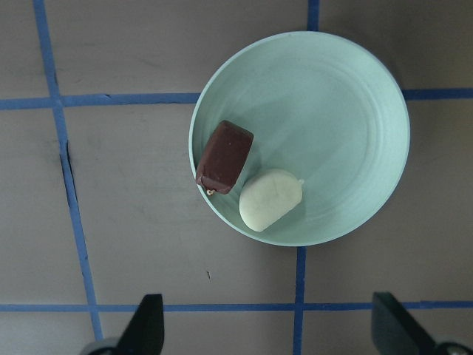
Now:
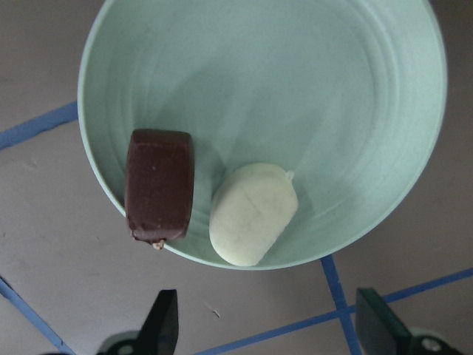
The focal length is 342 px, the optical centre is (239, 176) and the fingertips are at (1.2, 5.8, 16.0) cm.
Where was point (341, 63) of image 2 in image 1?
[352, 128]
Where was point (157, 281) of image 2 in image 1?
[180, 232]
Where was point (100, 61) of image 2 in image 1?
[223, 76]
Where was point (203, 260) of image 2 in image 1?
[225, 219]
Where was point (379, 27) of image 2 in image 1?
[378, 115]
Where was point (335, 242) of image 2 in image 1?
[313, 239]
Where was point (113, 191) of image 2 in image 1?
[193, 153]
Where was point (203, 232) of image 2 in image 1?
[230, 204]
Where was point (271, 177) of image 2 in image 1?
[291, 177]
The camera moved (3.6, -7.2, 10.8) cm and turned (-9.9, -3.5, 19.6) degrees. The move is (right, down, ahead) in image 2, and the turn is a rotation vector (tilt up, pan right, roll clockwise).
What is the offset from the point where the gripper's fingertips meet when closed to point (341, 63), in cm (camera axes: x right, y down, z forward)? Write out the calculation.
Same point in image 1: (352, 128)
Lens distortion: small
Without the rotation = (352, 128) rotated by (9.9, 3.5, -19.6) degrees = (347, 23)
Disparity in y = 23 − 63 = -40 px
Pixels from centre = 23 − 176 = -153 px
Depth = (focal length × move down − pixels from centre × move ahead) / disparity = (342 × (-7.2) − (-153) × 10.8) / (-40) = (-2462.4 − (-1652.4)) / (-40) = -810 / (-40) = 20.2 cm
Right of the camera = (x − centre x) × depth / focal length = (341 − 239) × 20.2 / 342 = 6.0 cm
Down from the camera = (y − centre y) × depth / focal length = (63 − 176) × 20.2 / 342 = -6.7 cm
From the fingertips = (right, down, depth) − fingertips = (6.0, -6.7, 20.2) − (1.2, 5.8, 16.0) = (4.8, -12.5, 4.2) cm
Between the fingers? no
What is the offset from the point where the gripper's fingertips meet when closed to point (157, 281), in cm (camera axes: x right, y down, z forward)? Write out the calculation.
Same point in image 1: (180, 232)
Lens distortion: small
Without the rotation = (180, 232) rotated by (9.9, 3.5, -19.6) degrees = (214, 186)
Disparity in y = 186 − 281 = -95 px
Pixels from centre = 186 − 176 = 10 px
Depth = (focal length × move down − pixels from centre × move ahead) / disparity = (342 × (-7.2) − 10 × 10.8) / (-95) = (-2462.4 − 108) / (-95) = -2570.4 / (-95) = 27.1 cm
Right of the camera = (x − centre x) × depth / focal length = (157 − 239) × 27.1 / 342 = -6.5 cm
Down from the camera = (y − centre y) × depth / focal length = (281 − 176) × 27.1 / 342 = 8.3 cm
From the fingertips = (right, down, depth) − fingertips = (-6.5, 8.3, 27.1) − (1.2, 5.8, 16.0) = (-7.7, 2.5, 11.1) cm
Between the fingers? no
